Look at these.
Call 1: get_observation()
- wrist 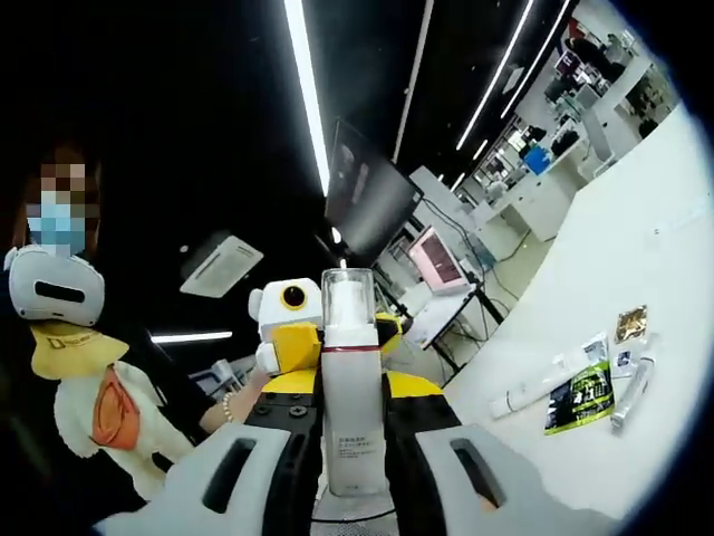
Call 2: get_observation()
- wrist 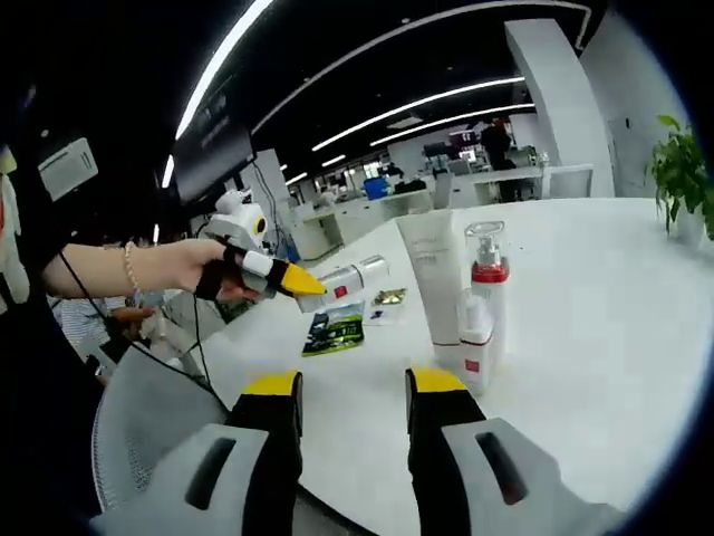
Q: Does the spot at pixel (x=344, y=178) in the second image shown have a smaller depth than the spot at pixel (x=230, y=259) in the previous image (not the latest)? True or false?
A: false
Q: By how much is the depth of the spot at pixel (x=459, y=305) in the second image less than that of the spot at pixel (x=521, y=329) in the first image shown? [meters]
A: 0.3
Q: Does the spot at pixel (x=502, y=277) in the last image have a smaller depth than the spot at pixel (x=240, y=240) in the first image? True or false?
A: true
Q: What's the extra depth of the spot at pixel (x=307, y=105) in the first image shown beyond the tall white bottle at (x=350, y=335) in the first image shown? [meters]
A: 1.5
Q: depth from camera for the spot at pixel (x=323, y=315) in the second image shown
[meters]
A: 0.5
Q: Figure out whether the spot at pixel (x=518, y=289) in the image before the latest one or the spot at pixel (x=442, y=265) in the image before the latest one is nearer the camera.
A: spot at pixel (x=442, y=265) in the image before the latest one
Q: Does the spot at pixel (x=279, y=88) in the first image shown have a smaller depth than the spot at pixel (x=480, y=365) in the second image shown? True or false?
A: false
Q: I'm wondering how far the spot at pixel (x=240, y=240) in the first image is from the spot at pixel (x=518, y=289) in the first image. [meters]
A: 3.2
